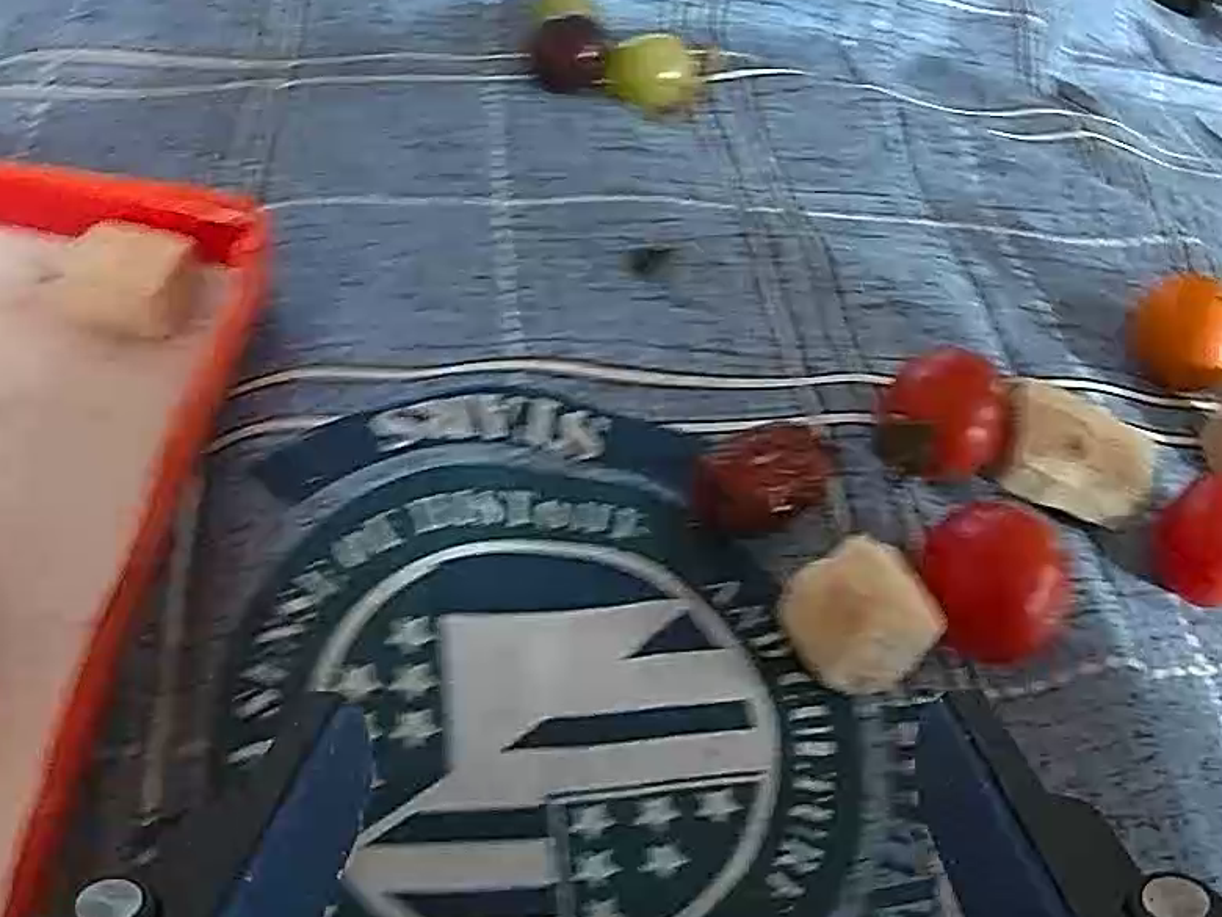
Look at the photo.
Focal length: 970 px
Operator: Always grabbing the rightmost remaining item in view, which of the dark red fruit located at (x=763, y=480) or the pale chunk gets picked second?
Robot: the pale chunk
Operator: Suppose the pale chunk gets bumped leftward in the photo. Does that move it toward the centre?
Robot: no
